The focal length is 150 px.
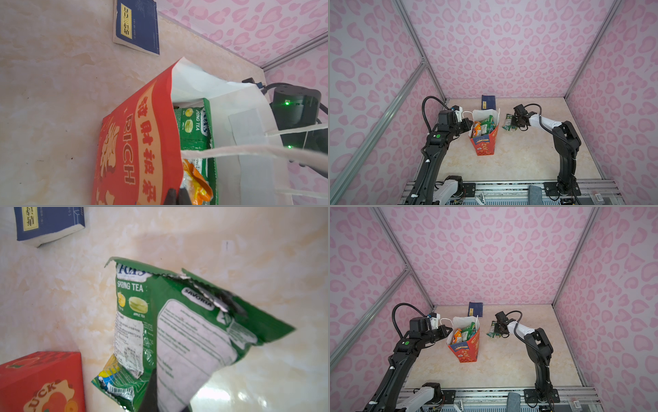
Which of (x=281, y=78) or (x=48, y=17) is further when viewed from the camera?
(x=281, y=78)

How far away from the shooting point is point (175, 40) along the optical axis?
1.724 feet

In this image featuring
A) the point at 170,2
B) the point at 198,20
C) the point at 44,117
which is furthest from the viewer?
the point at 198,20

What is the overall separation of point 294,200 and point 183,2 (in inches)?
36.55

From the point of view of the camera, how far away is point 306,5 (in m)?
0.520

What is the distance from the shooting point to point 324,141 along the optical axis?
235 millimetres

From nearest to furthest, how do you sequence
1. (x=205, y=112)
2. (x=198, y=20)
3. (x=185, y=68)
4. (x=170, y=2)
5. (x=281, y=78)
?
(x=185, y=68), (x=205, y=112), (x=170, y=2), (x=198, y=20), (x=281, y=78)

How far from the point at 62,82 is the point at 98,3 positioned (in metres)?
0.221

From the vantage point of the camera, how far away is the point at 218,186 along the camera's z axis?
22.4cm

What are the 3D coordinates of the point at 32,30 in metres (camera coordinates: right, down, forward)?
(-0.253, -0.130, 0.328)

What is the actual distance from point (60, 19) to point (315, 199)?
106.2 cm

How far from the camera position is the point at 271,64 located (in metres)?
0.807

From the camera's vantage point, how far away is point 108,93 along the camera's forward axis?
1.186ft

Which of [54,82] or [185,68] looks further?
[54,82]

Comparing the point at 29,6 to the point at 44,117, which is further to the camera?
the point at 29,6

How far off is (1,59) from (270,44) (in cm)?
89.4

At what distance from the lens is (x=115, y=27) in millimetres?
396

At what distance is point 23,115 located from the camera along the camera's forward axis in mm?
282

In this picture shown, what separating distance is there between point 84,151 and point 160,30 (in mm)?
387

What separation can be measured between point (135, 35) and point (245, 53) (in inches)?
22.96

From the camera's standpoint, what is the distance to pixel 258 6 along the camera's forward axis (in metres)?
0.531

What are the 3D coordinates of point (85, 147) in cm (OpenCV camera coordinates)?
(-15.0, 8.3, 30.9)

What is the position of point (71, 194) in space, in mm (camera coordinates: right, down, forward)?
(-160, 151, 278)
